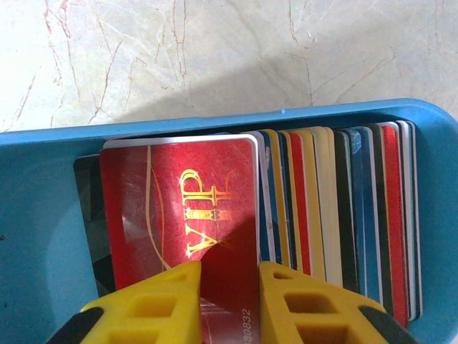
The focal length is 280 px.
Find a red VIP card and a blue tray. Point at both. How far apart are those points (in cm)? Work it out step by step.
Red VIP card: at (180, 196), depth: about 9.0 cm
Blue tray: at (46, 279), depth: about 10.5 cm
Difference in the image plane: about 6.3 cm
Depth difference = 10.5 - 9.0 = 1.5 cm
Straight-line distance = sqrt(difference in the image plane^2 + depth difference^2) = sqrt(6.3^2 + 1.5^2) = 6.5 cm
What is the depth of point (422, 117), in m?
0.10
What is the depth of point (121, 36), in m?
0.11
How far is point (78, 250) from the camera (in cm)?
10.8
